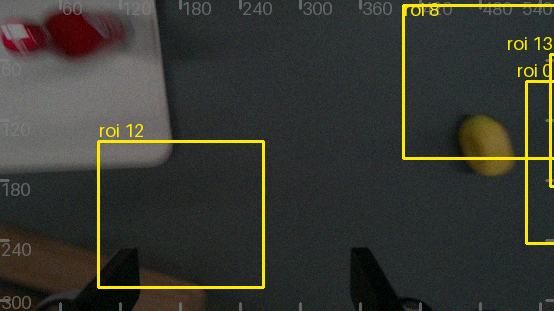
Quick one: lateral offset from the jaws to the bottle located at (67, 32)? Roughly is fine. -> Left 0.17 m.
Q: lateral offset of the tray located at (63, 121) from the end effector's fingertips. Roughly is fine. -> Left 0.25 m.
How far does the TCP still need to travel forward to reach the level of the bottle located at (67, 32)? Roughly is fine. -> Approximately 0.19 m.
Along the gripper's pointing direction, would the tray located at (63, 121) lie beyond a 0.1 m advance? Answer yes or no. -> Yes.
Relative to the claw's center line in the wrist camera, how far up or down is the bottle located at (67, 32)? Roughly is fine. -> Up 0.12 m.
